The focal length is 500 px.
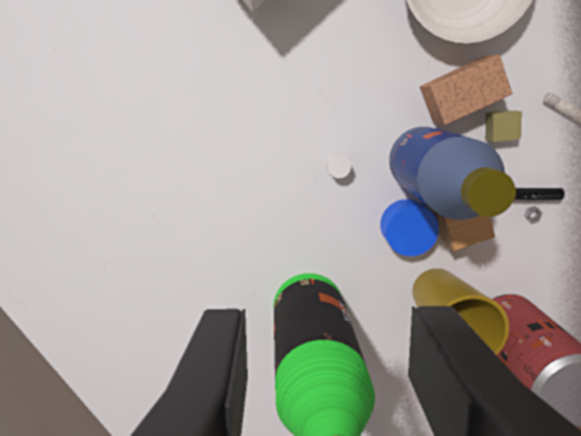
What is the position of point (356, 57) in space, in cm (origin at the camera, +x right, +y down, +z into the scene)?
(5.7, -14.0, 43.2)

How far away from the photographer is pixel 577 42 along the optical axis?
0.44 m

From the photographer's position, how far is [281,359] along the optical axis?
1.189 feet

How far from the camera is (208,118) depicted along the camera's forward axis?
1.443 feet

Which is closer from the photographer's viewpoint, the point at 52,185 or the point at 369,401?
the point at 369,401

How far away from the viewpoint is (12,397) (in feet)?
1.80

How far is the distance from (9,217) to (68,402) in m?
0.29

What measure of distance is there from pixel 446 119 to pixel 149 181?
0.27 metres

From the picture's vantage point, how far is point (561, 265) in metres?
0.49

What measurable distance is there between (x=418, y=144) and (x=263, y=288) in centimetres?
20.2

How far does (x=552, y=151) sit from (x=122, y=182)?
0.40 meters

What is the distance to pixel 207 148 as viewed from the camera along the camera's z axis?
1.466 ft

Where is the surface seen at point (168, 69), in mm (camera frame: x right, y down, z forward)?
(-106, -129, 428)

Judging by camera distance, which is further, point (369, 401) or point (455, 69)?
point (455, 69)

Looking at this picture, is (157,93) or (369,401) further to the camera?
(157,93)

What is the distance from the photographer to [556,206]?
0.48 meters

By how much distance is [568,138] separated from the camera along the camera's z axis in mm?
459
